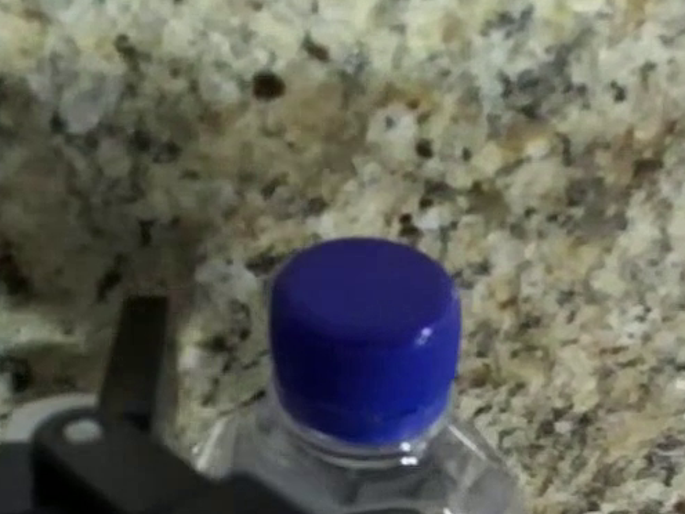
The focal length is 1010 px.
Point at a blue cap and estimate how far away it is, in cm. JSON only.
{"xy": [362, 299], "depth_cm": 15.3}
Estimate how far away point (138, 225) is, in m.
0.186
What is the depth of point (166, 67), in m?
0.170
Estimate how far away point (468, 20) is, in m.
0.173
